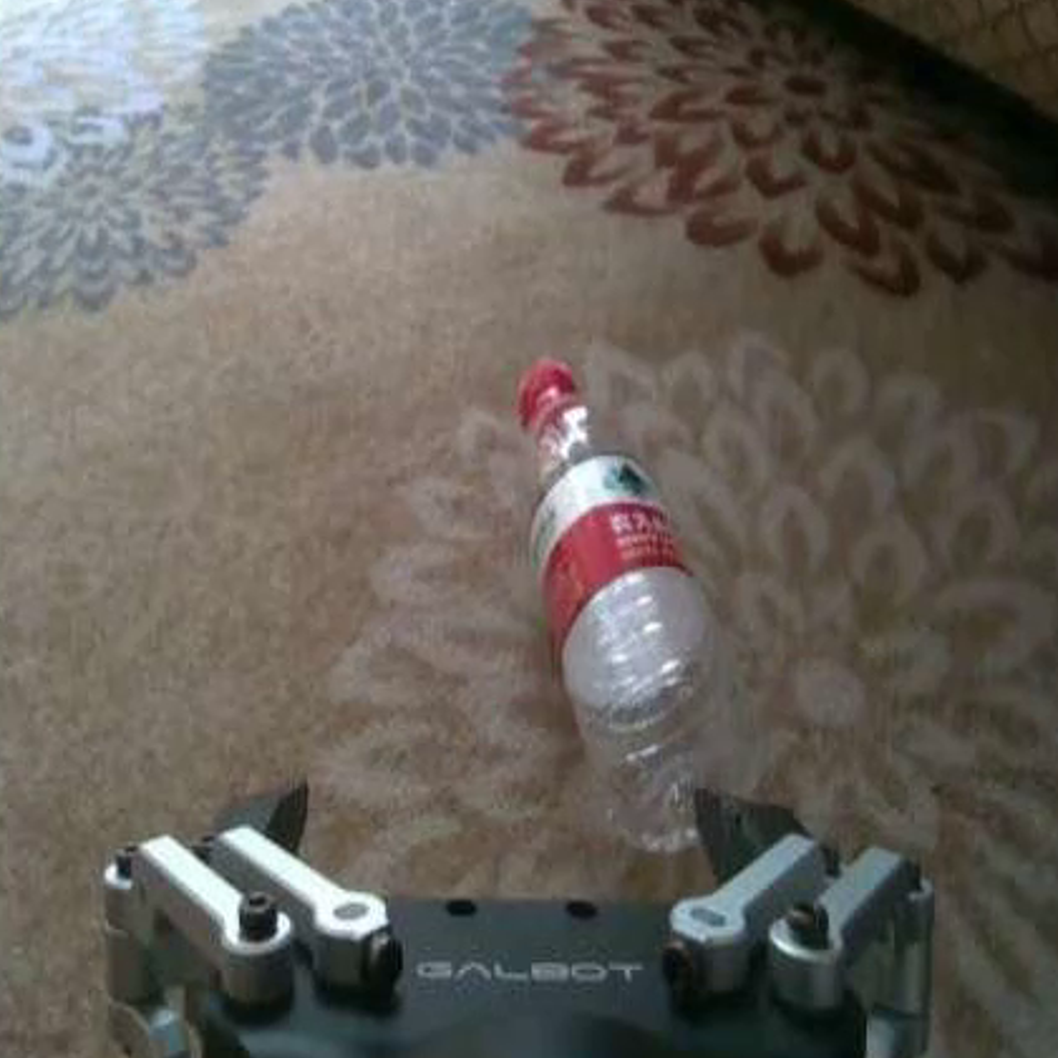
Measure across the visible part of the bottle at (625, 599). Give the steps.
True span ≈ 5.8 cm
Edges: (550, 624), (694, 578)
Apparent span = √((694 - 550)² + (624 - 578)²) = 151 px
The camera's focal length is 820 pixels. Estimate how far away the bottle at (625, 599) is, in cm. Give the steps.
Distance from the camera = focal length × true span / apparent span = 820 × 5.8 / 151 = 31.5 cm
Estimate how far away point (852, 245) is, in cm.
59.2
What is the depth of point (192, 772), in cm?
35.1
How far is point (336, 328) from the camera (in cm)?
54.0
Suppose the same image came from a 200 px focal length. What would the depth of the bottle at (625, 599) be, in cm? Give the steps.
Distance from the camera = focal length × true span / apparent span = 200 × 5.8 / 151 = 7.7 cm
